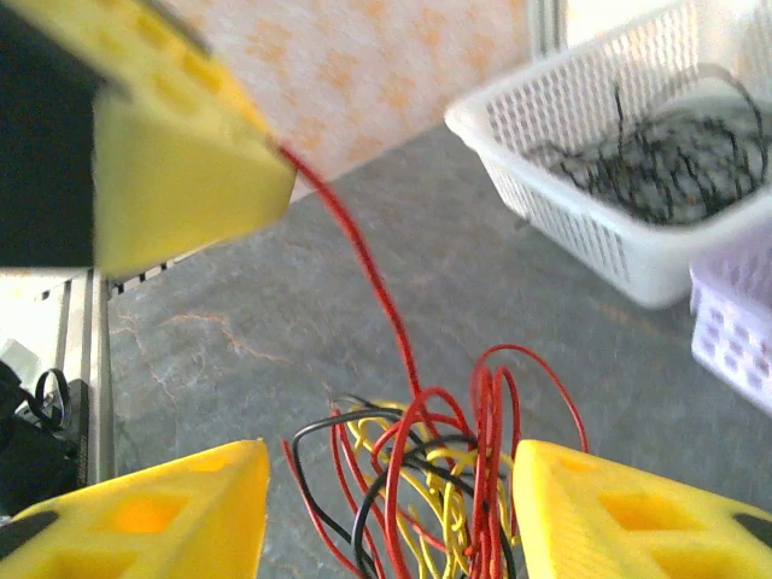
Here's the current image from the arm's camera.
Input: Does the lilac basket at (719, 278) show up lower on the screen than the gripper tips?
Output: No.
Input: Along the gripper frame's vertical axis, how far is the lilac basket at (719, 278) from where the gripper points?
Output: Shift 4.3 centimeters down.
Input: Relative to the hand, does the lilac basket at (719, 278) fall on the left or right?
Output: It's right for the lilac basket at (719, 278).
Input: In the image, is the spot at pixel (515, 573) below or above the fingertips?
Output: In the image, the spot at pixel (515, 573) is below the fingertips.
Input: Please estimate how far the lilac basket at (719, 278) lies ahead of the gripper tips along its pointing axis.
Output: 17.9 centimeters.
